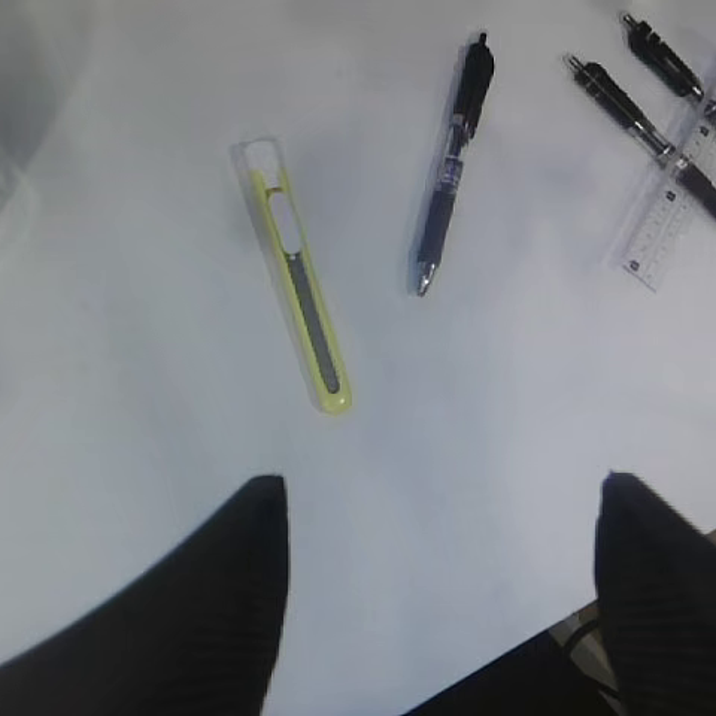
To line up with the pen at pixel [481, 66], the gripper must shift right.
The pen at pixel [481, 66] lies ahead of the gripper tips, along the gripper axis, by 30.7 centimeters.
